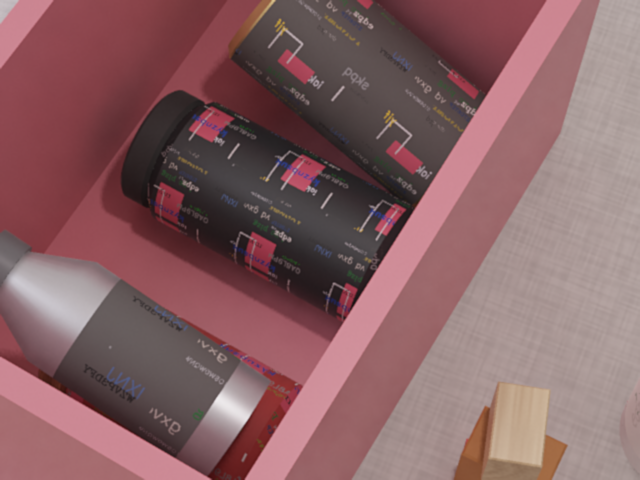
Is the bottle near (126, 354) less than 0.4 m from the camera? Answer in JSON.
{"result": false}

What's the camera's distance to the block near (516, 432) (m)? Answer in JSON.
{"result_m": 0.694}

Let me know the depth of the can near (361, 85). (Unit: m) Answer in JSON.
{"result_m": 0.795}

